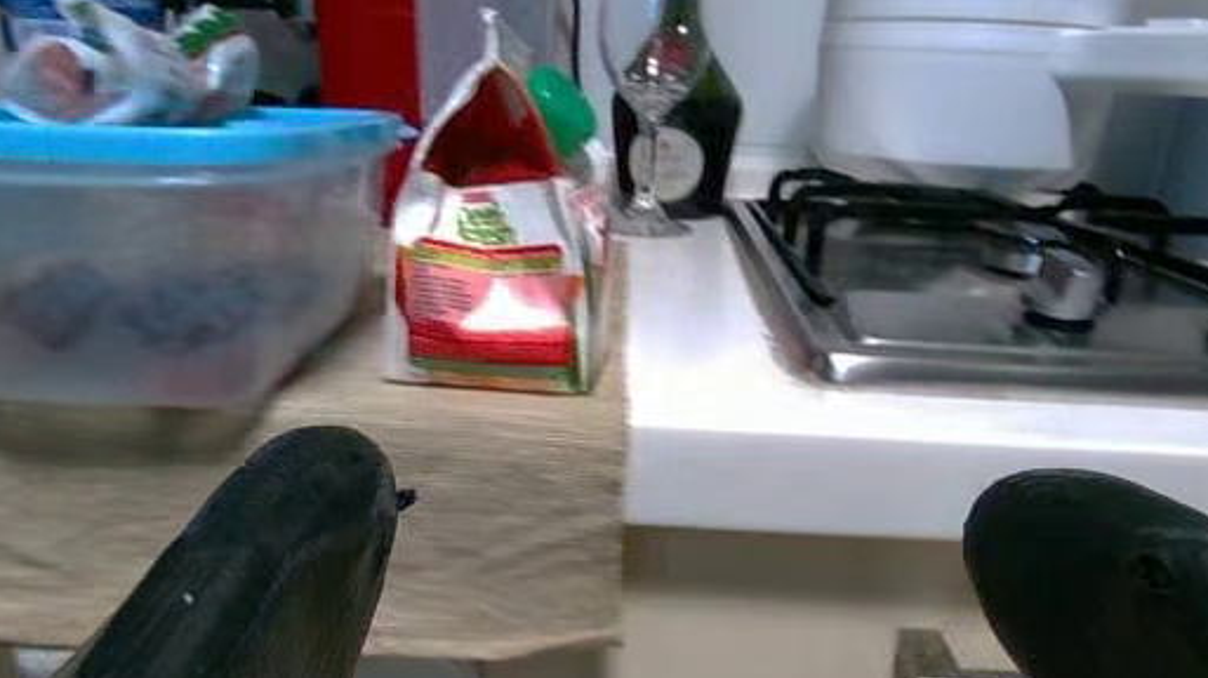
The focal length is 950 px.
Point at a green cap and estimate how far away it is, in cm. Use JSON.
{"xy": [566, 111], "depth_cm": 28.8}
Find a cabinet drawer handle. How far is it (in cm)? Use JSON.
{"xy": [928, 669], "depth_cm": 30.5}
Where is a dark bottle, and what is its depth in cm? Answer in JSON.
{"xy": [698, 135], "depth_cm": 66.3}
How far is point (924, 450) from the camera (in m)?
0.27
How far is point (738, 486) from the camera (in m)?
0.28
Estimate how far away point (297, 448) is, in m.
0.09
